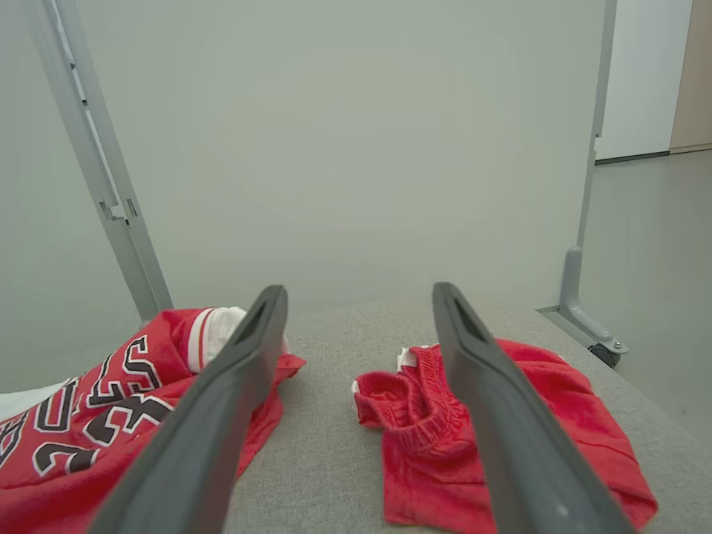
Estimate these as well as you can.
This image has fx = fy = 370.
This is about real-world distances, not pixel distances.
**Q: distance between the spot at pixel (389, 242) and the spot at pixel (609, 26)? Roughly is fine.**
620 mm.

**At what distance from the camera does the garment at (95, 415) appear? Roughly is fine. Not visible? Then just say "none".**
272 mm.

